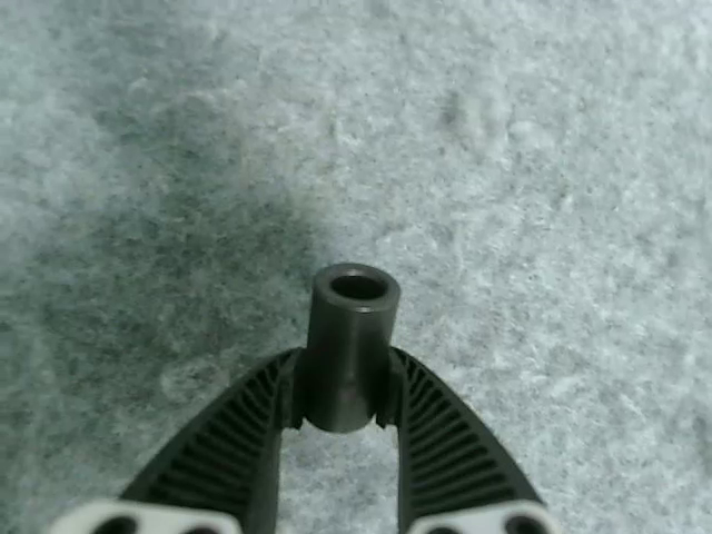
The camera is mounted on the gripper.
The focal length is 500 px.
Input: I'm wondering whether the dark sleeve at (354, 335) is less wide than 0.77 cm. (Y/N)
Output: N
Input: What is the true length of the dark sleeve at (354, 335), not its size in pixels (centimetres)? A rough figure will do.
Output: 4 cm
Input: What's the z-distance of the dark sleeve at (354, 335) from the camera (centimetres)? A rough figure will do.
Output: 11 cm
